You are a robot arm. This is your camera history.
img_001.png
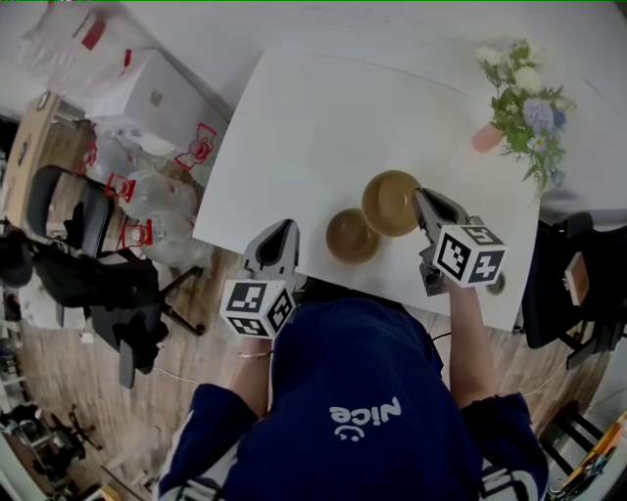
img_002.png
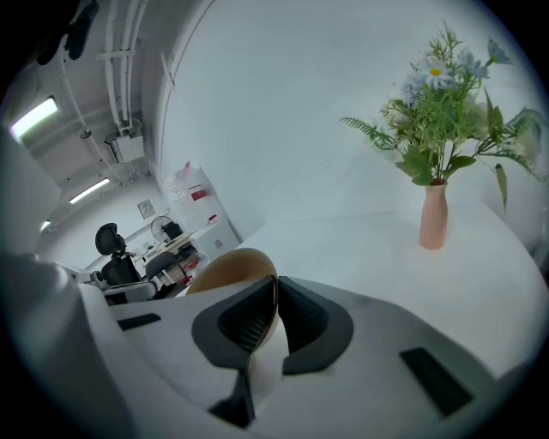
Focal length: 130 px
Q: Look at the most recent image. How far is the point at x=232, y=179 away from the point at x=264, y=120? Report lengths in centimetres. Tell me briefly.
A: 39.8 cm or so.
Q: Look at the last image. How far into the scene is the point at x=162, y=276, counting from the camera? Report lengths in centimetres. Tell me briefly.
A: The point at x=162, y=276 sits about 246.9 cm away.
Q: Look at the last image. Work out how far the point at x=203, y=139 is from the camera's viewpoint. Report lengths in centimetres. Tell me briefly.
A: Somewhere near 72.4 cm.
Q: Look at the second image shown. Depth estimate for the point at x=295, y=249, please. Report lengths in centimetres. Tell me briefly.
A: Roughly 39.7 cm from the viewpoint.
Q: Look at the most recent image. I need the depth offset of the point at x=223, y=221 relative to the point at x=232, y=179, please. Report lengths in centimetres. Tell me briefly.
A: by 25.9 cm
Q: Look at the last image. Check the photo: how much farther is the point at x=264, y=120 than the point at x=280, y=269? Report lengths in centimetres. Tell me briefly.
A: My estimate is 9.3 cm.
